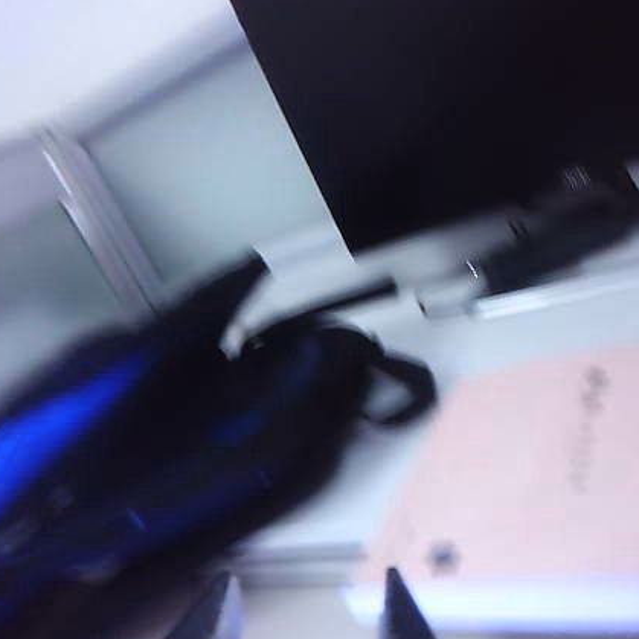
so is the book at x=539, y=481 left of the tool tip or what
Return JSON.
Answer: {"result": false}
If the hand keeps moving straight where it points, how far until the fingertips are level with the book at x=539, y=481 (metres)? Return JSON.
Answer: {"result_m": 0.220}
